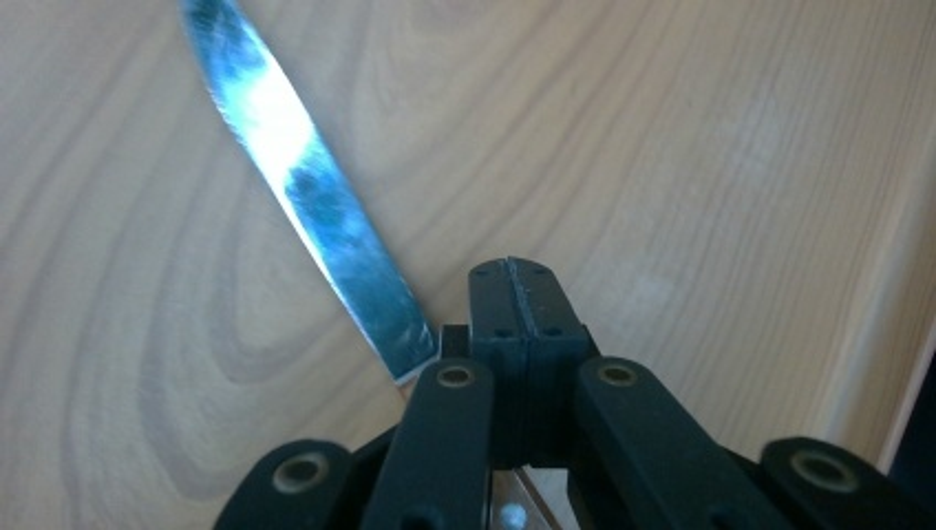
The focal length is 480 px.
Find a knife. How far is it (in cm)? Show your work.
Position in the image: (259, 104)
Edge pixels: (278, 200), (337, 164)
Apparent size = √((337 − 278)² + (200 − 164)²) = 69 px
True size ≈ 1.5 cm
Distance = focal length × true size ÷ apparent size = 480 × 1.5 ÷ 69 = 10.4 cm
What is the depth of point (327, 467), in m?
0.056
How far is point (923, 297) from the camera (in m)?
0.125
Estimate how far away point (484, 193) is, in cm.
11.6
